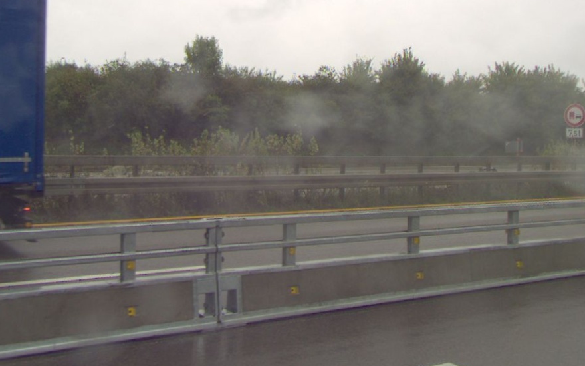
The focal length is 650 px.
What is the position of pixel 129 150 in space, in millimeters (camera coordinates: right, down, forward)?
(-2097, -407, 8261)

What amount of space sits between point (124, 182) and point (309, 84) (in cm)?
4154

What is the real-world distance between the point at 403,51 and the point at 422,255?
4819 centimetres

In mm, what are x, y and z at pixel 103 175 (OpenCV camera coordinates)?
(-2428, -93, 8193)

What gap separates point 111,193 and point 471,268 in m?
4.38

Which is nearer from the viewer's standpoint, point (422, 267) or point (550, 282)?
point (422, 267)

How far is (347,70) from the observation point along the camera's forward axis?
1923 inches

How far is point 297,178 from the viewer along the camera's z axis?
14947 mm

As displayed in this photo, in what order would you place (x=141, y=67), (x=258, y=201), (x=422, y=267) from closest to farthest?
(x=422, y=267) < (x=141, y=67) < (x=258, y=201)

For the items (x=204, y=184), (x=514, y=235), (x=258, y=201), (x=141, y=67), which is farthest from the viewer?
(x=258, y=201)

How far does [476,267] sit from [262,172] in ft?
24.9

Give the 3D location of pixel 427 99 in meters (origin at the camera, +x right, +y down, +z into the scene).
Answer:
(10.39, -6.27, 51.94)

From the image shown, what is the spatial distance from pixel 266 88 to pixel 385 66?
12.3 meters

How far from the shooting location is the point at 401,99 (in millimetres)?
51292

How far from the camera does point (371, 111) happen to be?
4849 centimetres

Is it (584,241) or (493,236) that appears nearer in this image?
(493,236)

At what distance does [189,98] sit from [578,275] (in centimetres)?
3374

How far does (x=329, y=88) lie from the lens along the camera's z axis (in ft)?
159

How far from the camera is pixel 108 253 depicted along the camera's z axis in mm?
8159

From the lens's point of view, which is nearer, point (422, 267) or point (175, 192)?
point (422, 267)

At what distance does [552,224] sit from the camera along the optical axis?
8.50 metres

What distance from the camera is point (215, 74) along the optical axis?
43.3 m

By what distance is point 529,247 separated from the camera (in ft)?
25.0
